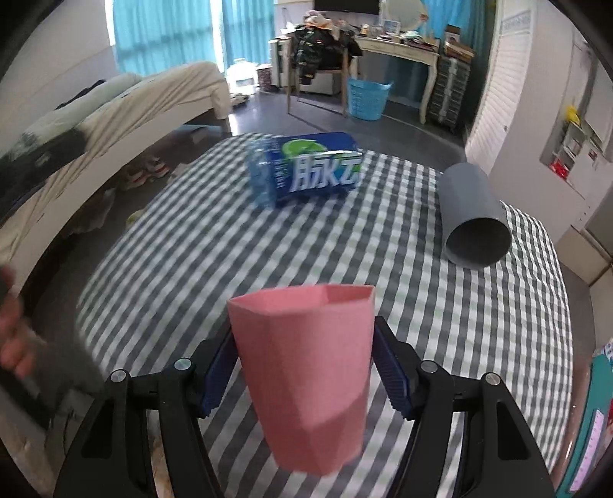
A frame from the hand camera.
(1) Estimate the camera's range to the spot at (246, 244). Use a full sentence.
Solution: The range from the camera to the spot at (246, 244) is 22.1cm.
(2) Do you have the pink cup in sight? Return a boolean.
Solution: True
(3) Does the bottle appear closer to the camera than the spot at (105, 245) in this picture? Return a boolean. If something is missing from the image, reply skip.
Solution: True
